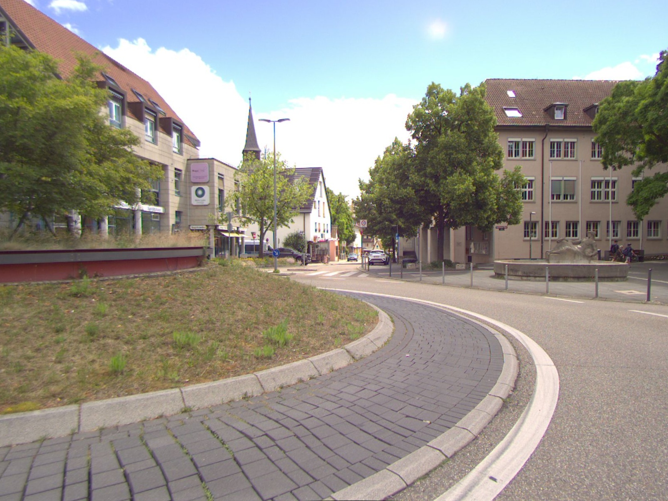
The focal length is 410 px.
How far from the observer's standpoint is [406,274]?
2114cm

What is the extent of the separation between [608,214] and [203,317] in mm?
40452

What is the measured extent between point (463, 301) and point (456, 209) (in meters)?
14.8

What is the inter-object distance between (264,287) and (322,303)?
3.61ft

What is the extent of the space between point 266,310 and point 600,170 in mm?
39205

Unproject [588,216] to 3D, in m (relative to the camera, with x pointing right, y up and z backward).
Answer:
(22.84, 2.94, -35.68)

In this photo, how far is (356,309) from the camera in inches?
305

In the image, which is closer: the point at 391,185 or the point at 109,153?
the point at 109,153

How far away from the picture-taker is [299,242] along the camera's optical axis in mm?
50199

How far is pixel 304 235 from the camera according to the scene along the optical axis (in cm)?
5152

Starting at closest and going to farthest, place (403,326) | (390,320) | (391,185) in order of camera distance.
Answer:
(403,326) < (390,320) < (391,185)

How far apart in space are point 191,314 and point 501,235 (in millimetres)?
34504

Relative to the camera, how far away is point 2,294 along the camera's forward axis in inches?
201

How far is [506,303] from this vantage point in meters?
11.1

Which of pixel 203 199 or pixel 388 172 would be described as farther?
pixel 203 199

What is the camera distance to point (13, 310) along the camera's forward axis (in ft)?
15.7

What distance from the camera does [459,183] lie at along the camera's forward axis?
2362 centimetres

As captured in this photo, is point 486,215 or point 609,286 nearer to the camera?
point 609,286

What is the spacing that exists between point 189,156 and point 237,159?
4354 millimetres

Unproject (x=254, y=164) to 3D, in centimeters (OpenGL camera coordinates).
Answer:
(-685, 718, -3605)

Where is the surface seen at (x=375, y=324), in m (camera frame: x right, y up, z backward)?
(0.71, -1.22, -7.07)

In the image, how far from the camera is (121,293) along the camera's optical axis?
563 centimetres

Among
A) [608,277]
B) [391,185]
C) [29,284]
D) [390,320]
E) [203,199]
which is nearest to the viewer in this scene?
[29,284]
